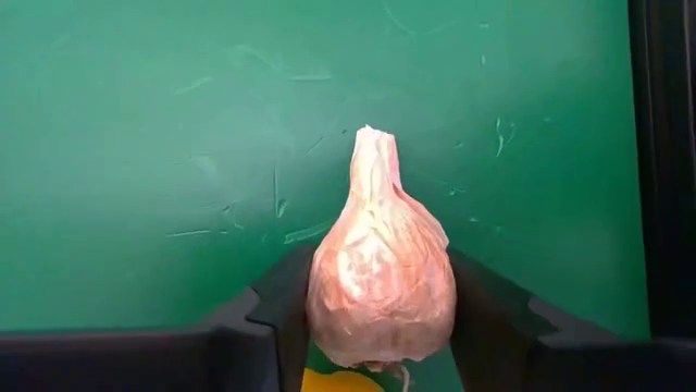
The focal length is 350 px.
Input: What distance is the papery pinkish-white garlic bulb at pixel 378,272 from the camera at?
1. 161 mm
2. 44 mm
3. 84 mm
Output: 3. 84 mm
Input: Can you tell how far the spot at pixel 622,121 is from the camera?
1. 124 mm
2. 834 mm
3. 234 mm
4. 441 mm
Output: 1. 124 mm
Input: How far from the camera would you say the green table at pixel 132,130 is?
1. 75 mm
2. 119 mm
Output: 2. 119 mm
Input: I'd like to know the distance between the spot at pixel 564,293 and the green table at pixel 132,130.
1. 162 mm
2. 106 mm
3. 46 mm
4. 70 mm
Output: 1. 162 mm
